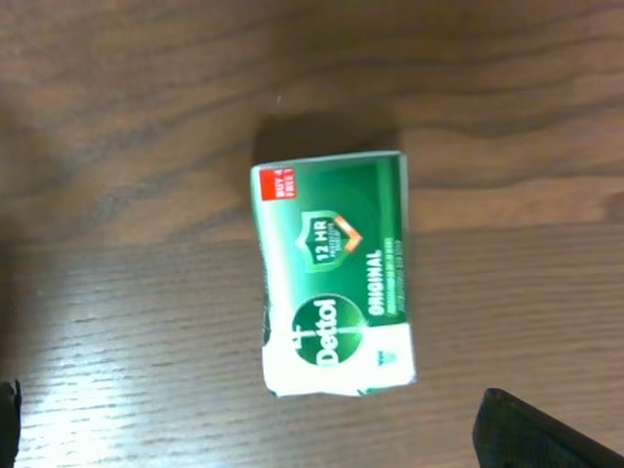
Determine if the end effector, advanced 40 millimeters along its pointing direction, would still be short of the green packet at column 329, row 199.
Yes.
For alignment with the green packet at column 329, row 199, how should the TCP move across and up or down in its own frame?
In the end effector's frame, pointing the fingers straight at the green packet at column 329, row 199 calls for a shift of 29 millimeters to the right and 21 millimeters up.
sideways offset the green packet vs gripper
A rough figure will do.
Roughly 29 millimeters to the right for the green packet.
